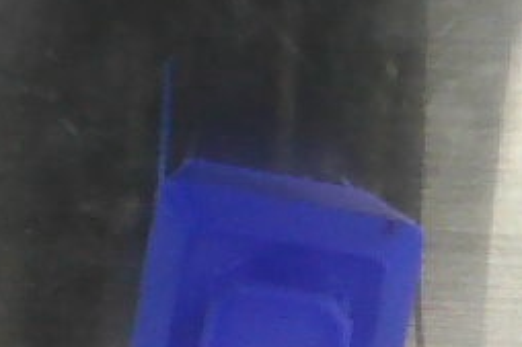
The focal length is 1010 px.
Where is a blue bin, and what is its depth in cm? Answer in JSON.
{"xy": [280, 284], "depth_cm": 17.1}
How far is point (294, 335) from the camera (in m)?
0.172
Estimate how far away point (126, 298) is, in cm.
23.5
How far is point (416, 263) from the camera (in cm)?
17.2
